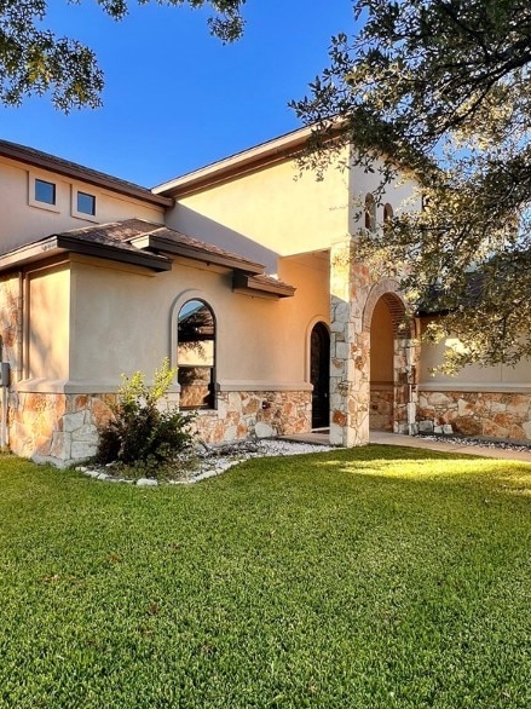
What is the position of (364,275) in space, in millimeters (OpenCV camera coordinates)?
(2493, -1984, 12396)

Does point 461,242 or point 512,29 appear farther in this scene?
point 461,242

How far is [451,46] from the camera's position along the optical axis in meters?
4.25

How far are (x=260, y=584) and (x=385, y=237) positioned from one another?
4.86m

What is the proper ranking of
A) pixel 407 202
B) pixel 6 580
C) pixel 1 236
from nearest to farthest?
pixel 6 580
pixel 407 202
pixel 1 236

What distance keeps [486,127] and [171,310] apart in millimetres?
6740

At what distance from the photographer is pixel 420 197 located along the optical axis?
25.5 feet

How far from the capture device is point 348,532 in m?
5.41

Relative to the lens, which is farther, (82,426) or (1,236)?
(1,236)

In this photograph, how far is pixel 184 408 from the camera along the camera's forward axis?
11.1 meters

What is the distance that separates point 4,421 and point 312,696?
31.6 feet

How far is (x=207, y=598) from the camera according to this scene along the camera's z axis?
3740mm

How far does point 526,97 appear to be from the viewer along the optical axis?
21.1 feet

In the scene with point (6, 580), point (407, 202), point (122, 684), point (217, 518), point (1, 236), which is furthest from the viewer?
point (1, 236)

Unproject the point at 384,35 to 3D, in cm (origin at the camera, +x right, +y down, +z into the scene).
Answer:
(106, -287, 453)

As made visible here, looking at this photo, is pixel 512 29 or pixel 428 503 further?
pixel 428 503

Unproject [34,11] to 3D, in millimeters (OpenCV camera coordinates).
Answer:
(-3032, -4471, 6363)

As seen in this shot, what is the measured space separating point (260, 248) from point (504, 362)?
333 inches

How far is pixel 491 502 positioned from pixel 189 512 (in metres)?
4.23

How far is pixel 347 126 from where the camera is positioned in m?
5.51

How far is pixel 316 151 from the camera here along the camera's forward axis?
616cm

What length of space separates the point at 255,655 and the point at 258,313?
1042cm

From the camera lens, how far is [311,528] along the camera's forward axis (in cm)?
556
